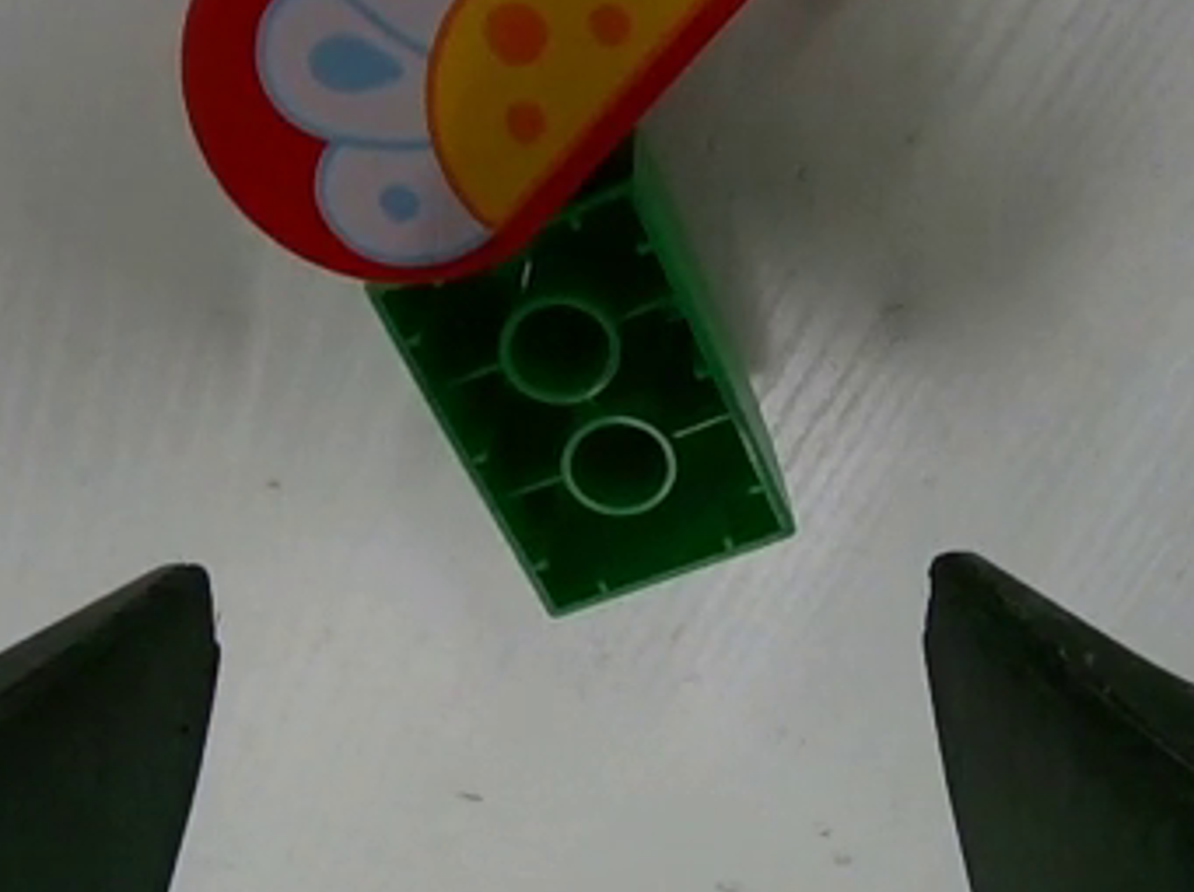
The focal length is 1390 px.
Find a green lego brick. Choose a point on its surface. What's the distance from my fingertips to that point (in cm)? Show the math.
Where the fingertips would meet: at (567, 591), depth ≈ 14.9 cm
Green lego brick: at (575, 369), depth ≈ 15.5 cm
Ahead = object depth - fingertip depth = 15.5 - 14.9 = 0.6 cm
Right of the fingertips ≈ 0.1 cm
Down from the fingertips ≈ -2.4 cm
Total distance = sqrt(ahead^2 + right^2 + down^2) = sqrt(0.6^2 + 0.1^2 + (-2.4)^2) = 2.5 cm
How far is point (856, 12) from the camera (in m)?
0.153
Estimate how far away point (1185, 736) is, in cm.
9.3
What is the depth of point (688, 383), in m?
0.157
